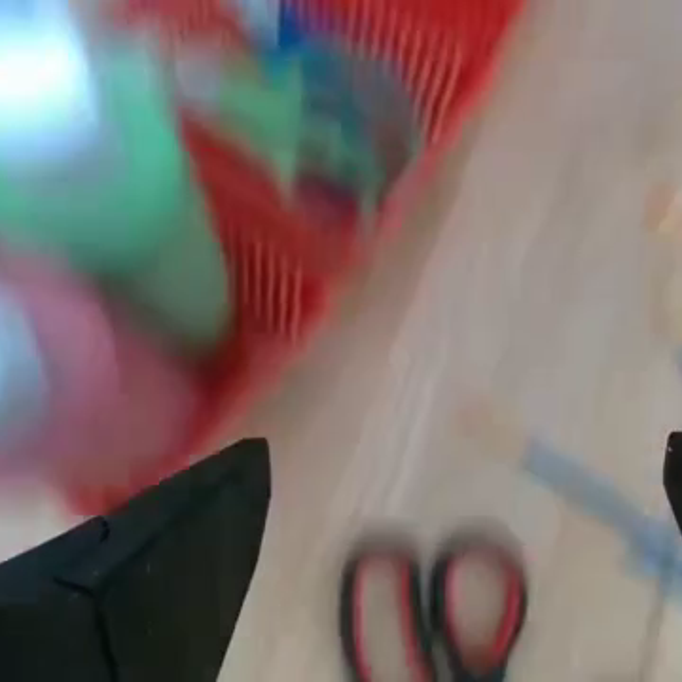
red scissors pixel: (440,607)
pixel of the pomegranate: Not in this picture.
